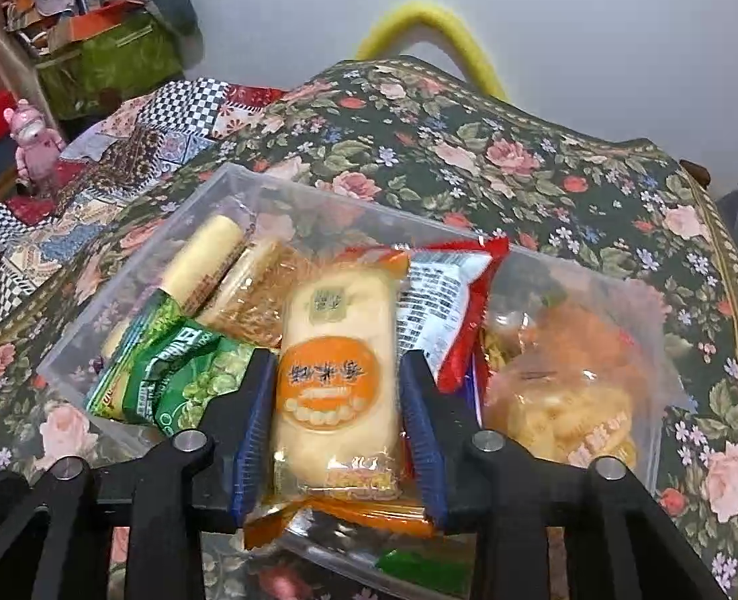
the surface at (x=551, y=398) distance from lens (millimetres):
99
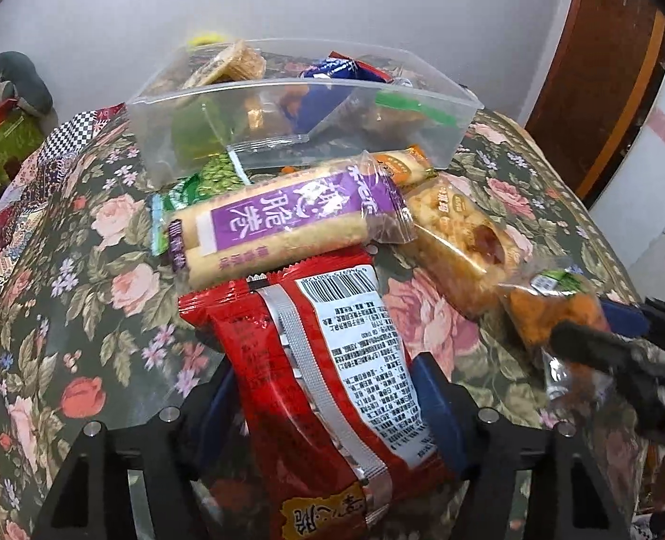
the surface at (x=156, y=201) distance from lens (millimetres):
161
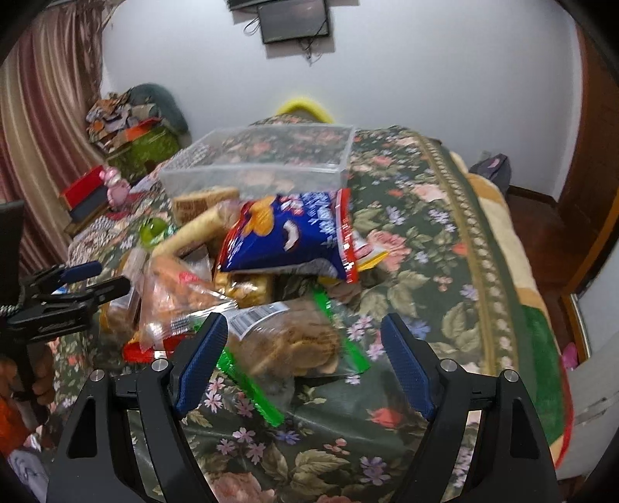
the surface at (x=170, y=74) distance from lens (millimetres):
1143
